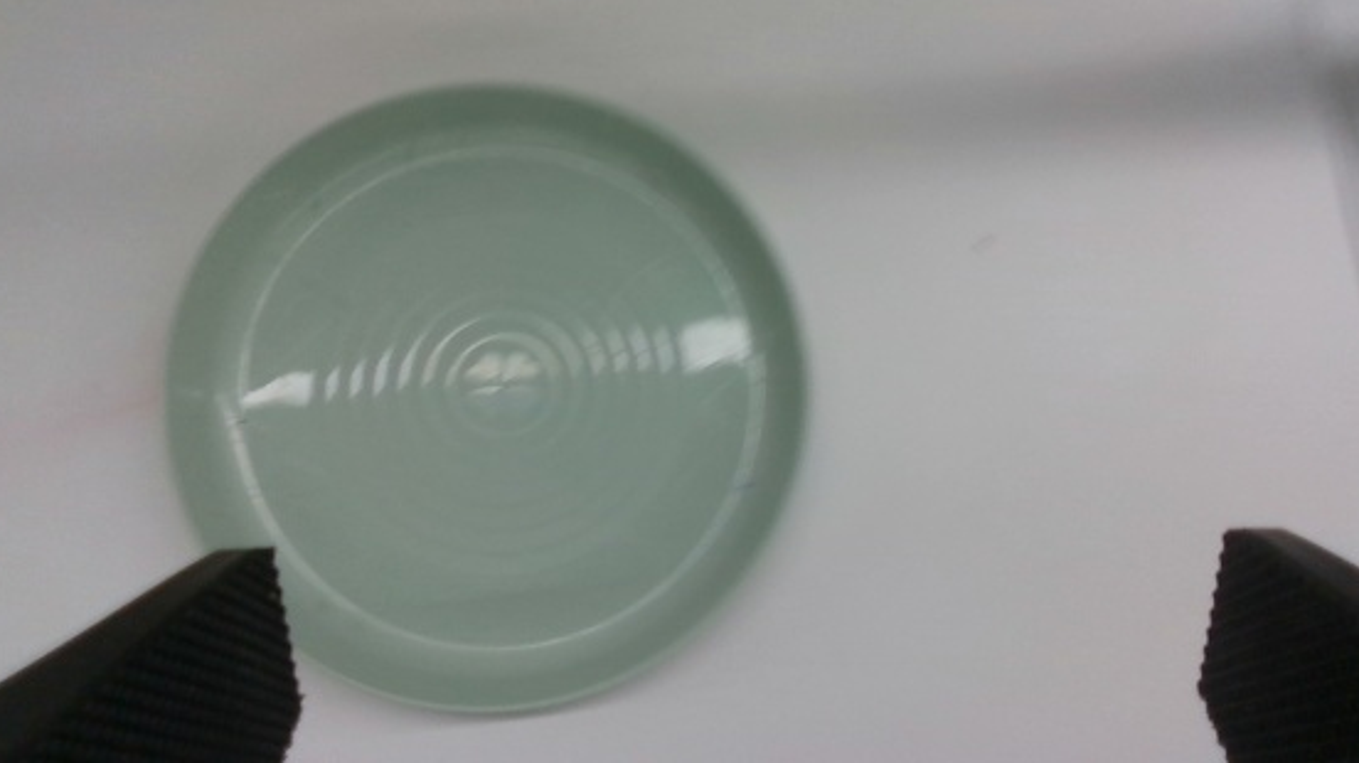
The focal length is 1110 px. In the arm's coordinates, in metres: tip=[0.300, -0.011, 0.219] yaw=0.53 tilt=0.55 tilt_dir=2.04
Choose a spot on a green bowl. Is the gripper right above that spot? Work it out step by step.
Green bowl: pixel (488, 360)
Where the gripper would land: (715, 566)
Gap right in the picture: about -0.068 m
Gap up in the picture: about 0.060 m
Picture right, in the arm's axes = (cos(yaw), sin(yaw)) = (cos(0.53), sin(0.53)) = (0.863, 0.506)
Picture up, in the arm's axes = (-sin(yaw), cos(yaw)) = (-0.506, 0.863)
Move = gap right * picture right + gap up * picture up = -0.068 * (0.863, 0.506) + 0.060 * (-0.506, 0.863) = (-0.089, 0.017) m
Goal = tip + move = (0.300, -0.011) + (-0.089, 0.017) = (0.211, 0.006) m
Distance to move = sqrt((-0.089)^2 + 0.017^2) = 0.091 m
Lined up (within 0.02 m)? 0.091 >= 0.02, so no
